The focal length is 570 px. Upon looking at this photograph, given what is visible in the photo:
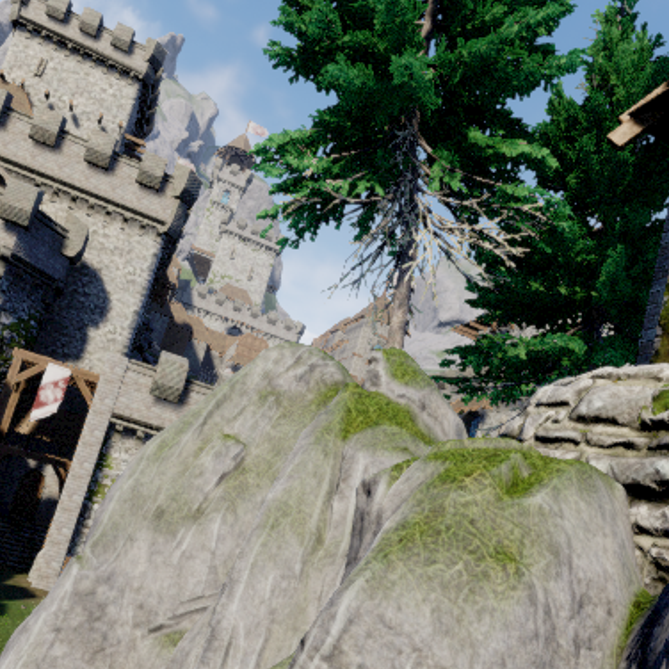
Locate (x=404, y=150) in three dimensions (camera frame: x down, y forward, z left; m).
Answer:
(-2.94, 10.27, -1.06)

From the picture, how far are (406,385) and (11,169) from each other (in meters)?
32.0

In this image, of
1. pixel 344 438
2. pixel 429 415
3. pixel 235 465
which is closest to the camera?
pixel 344 438

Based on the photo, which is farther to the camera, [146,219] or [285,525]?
[146,219]

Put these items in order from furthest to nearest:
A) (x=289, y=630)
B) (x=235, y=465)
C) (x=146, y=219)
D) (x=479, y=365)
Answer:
(x=146, y=219)
(x=479, y=365)
(x=235, y=465)
(x=289, y=630)

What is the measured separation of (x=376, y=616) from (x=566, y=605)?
32.2 inches

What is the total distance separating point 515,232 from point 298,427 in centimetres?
695

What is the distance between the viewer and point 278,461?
630 centimetres

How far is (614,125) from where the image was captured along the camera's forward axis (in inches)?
490

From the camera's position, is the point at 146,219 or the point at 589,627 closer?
the point at 589,627

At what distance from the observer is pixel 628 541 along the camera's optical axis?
3054 mm

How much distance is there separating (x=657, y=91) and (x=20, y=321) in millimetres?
26891

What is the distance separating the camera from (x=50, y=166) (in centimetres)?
3148

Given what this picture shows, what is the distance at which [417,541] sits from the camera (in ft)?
7.87

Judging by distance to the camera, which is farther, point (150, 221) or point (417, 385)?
point (150, 221)

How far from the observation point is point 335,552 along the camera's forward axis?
422 centimetres

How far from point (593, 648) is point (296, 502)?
2645mm

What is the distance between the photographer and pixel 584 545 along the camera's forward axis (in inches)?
103

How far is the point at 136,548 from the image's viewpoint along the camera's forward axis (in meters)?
5.12

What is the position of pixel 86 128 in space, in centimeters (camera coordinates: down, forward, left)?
(-1582, 4519, 1971)

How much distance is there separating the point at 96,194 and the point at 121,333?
791 centimetres

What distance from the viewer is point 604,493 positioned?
306cm

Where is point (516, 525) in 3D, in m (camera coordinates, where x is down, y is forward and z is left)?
(0.86, 2.55, -0.79)
